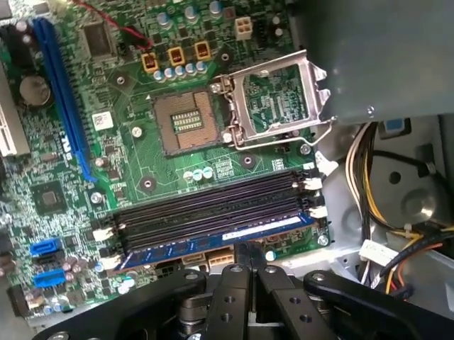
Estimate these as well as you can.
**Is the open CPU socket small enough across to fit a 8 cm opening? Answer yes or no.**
yes

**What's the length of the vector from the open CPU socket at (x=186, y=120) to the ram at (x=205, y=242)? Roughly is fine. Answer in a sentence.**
A string stretched from the open CPU socket to the ram would measure 9 cm.

